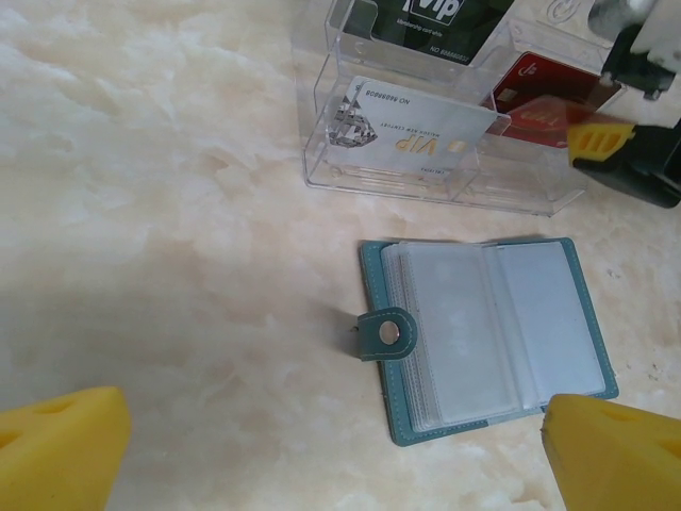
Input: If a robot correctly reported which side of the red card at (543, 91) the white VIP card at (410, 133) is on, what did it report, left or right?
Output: left
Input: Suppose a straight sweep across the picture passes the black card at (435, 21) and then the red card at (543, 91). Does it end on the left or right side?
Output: right
